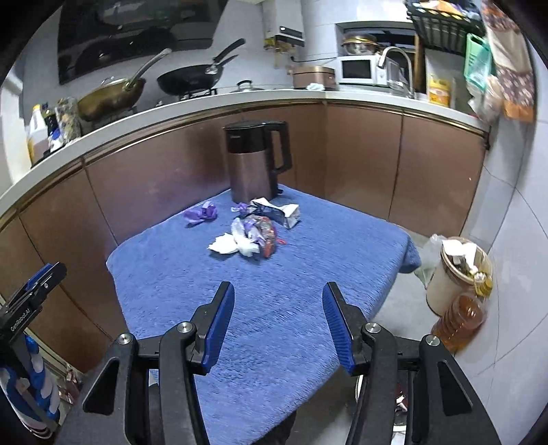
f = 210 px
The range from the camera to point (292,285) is 0.37 m.
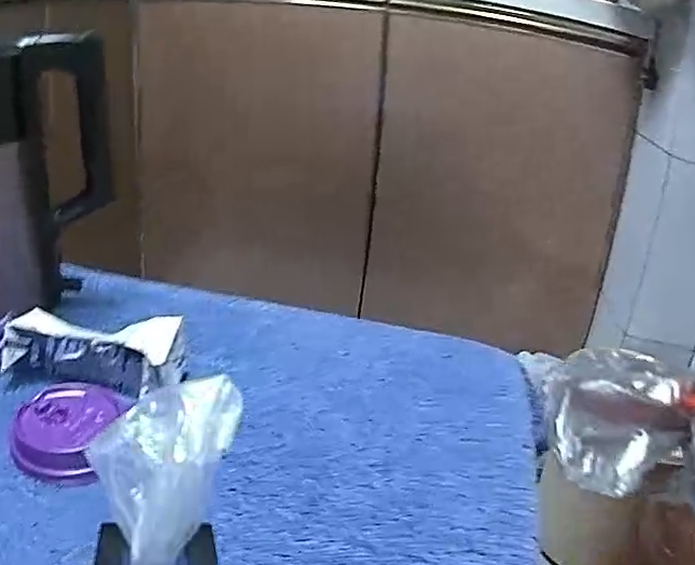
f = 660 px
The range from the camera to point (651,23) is 0.97 m.
